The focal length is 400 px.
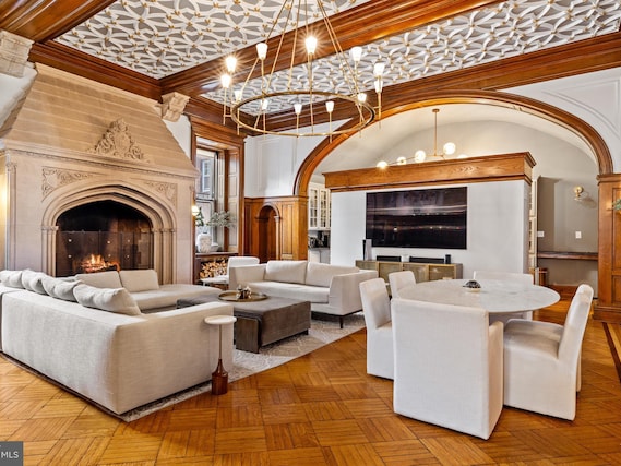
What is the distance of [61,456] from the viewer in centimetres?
206

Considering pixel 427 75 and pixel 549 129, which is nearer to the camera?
pixel 427 75

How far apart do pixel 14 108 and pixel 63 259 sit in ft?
6.72

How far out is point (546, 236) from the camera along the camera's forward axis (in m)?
8.13

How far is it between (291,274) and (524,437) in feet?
13.2

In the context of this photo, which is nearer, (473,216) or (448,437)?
(448,437)

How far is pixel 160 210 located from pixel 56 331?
376 cm

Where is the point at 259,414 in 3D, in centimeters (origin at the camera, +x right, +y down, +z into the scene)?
(-34, 119, 261)

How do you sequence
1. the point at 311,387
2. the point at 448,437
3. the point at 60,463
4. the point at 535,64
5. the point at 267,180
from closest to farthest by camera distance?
the point at 60,463, the point at 448,437, the point at 311,387, the point at 535,64, the point at 267,180

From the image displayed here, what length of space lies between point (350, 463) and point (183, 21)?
4.84 meters

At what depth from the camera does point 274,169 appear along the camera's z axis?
28.7ft

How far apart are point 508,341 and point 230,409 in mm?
1952

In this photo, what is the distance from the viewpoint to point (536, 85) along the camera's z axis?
19.3ft

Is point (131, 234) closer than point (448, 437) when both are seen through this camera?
No

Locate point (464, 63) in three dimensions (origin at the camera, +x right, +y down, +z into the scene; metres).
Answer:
(2.27, -2.50, 6.01)

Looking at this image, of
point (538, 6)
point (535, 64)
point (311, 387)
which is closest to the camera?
point (311, 387)

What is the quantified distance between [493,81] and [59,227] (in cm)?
673

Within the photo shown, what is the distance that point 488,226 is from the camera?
6.46 metres

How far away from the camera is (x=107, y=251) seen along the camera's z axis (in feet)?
20.0

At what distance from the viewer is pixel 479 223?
6528 mm

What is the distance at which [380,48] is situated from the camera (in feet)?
17.9

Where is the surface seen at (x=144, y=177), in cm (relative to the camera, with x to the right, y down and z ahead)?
(-254, -85, 604)

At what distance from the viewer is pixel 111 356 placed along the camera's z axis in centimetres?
242
